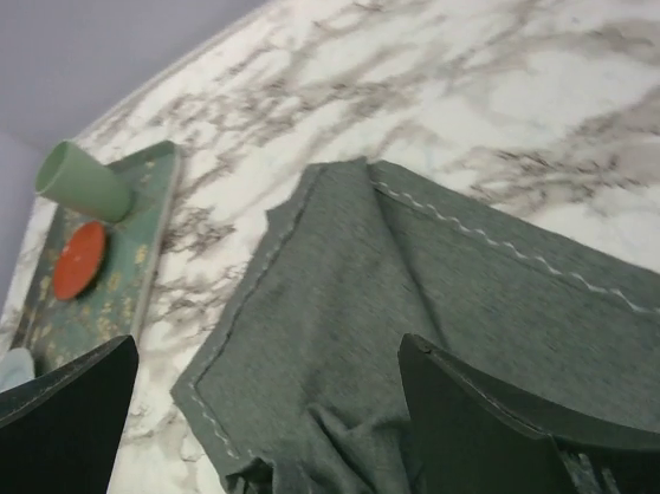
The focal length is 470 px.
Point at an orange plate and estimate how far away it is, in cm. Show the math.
Location: (81, 260)
Edges: (60, 300), (99, 222)
Size in pixels = sqrt((99 - 60)^2 + (300 - 222)^2) = 87 px
Physical size: about 11.6 cm
Distance = focal length * physical size / size in pixels = 470 * 11.6 / 87 = 62.7 cm
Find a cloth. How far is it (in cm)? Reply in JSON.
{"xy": [374, 254], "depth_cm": 34.7}
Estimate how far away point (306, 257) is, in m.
0.392
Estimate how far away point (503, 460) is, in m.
0.080
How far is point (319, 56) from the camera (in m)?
0.505
